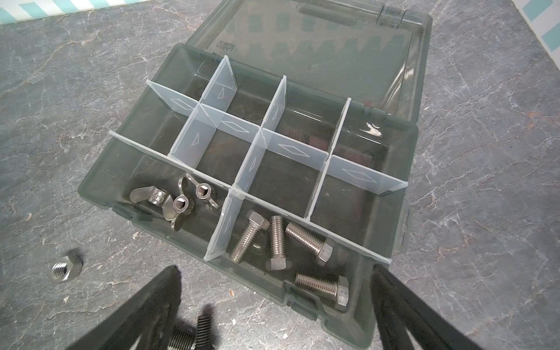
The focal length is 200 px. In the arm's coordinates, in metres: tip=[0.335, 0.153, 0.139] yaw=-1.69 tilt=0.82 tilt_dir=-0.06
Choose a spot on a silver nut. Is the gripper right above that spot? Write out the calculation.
Silver nut: at (65, 270)
Spot straight below the gripper: (280, 261)
Gap right in the picture ≈ -0.240 m
Gap up in the picture ≈ -0.009 m
Picture right, in the arm's axes = (cos(yaw), sin(yaw)) = (cos(-1.69), sin(-1.69)) = (-0.119, -0.993)
Picture up, in the arm's axes = (-sin(yaw), cos(yaw)) = (0.993, -0.119)
Move = gap right * picture right + gap up * picture up = -0.240 * (-0.119, -0.993) + (-0.009) * (0.993, -0.119) = (0.020, 0.239) m
Goal = tip + move = (0.335, 0.153) + (0.020, 0.239) = (0.355, 0.392) m
Length of the move = sqrt(0.020^2 + 0.239^2) = 0.240 m
Lined up (within 0.02 m)? 0.240 >= 0.02, so no
